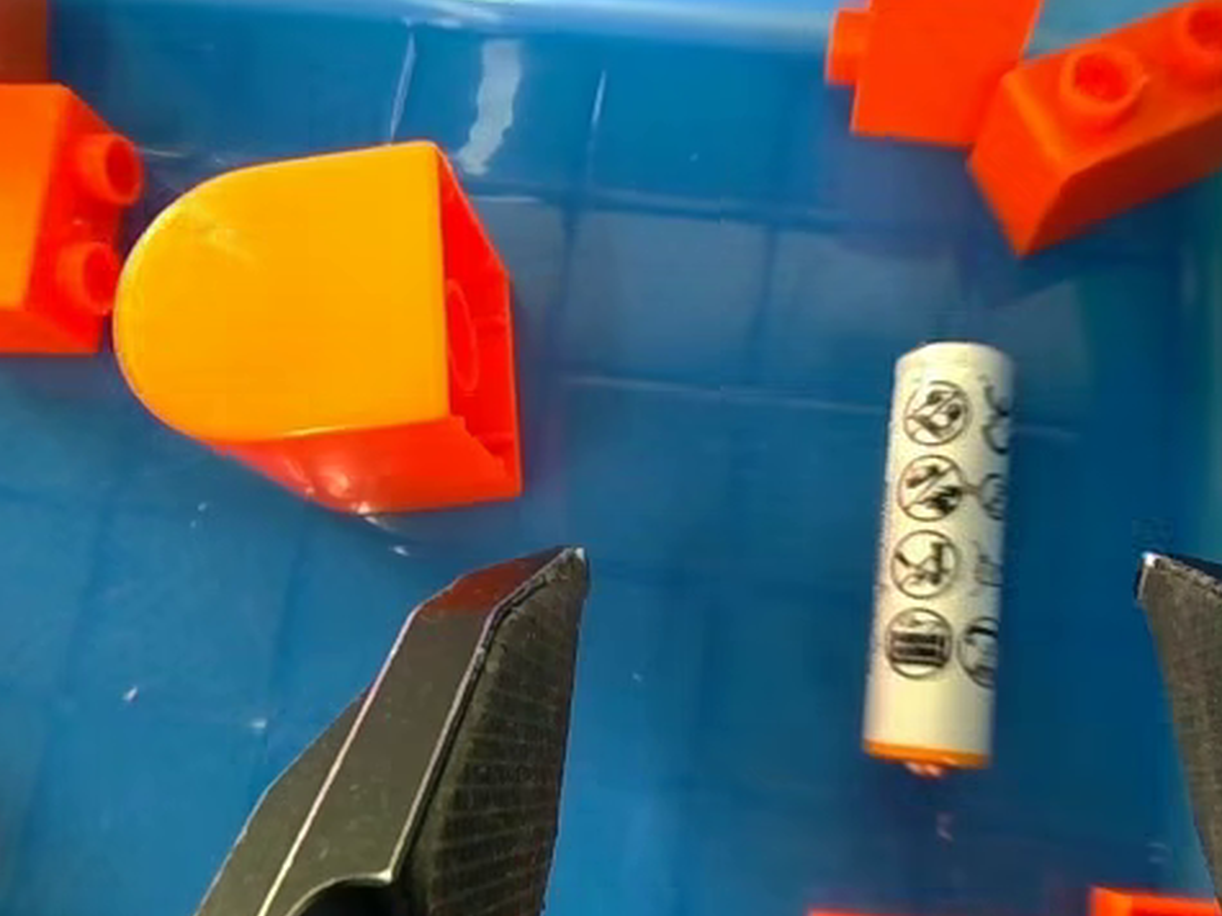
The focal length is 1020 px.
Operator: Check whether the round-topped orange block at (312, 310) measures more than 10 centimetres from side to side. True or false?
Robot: false
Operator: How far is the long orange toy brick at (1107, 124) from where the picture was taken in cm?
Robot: around 13.2 centimetres
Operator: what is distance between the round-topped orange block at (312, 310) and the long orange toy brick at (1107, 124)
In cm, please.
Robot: around 10.2 centimetres
